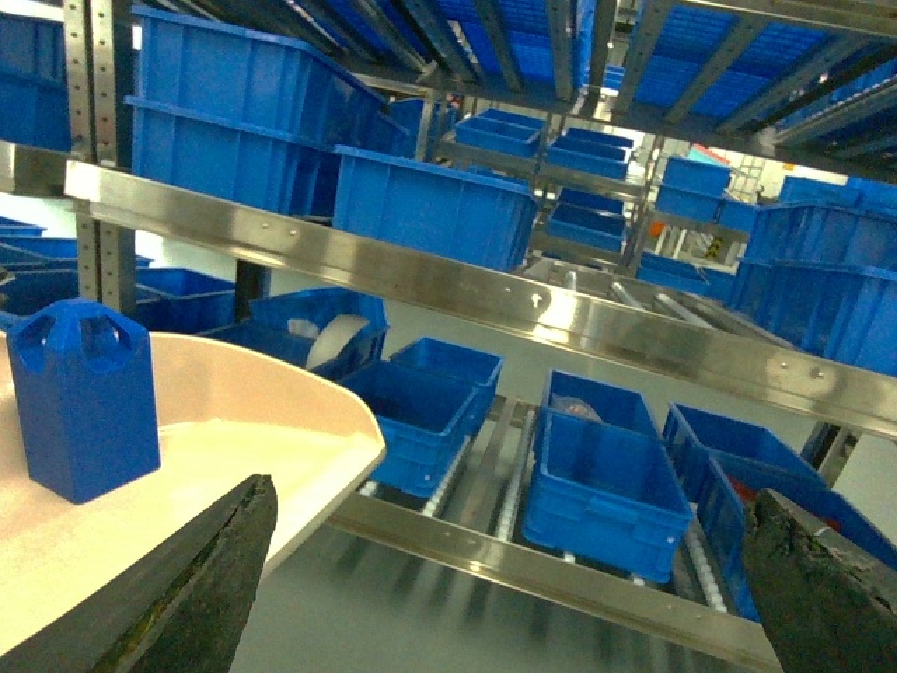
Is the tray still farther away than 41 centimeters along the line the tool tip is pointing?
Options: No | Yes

No

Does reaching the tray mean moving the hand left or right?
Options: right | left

left

